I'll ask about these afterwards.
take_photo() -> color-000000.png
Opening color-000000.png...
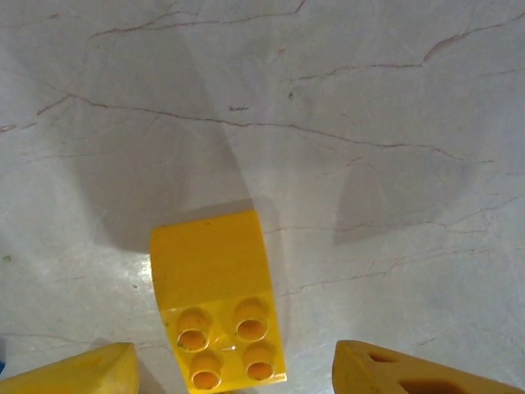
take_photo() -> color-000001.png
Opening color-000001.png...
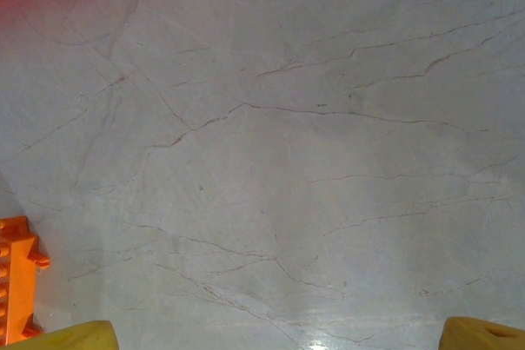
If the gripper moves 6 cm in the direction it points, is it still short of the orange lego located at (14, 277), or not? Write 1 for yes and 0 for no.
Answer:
1
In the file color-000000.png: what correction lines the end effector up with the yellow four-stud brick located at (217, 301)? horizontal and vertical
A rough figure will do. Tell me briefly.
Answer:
About 0 cm left and 1 cm up.
